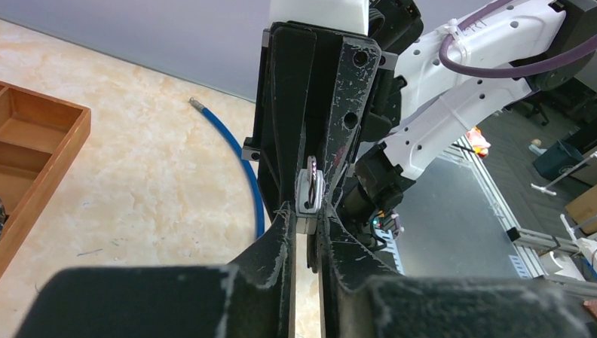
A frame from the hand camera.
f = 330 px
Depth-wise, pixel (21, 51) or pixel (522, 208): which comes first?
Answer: pixel (21, 51)
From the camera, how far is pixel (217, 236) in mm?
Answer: 456 mm
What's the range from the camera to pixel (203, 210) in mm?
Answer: 473 mm
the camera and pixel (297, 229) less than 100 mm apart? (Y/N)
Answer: N
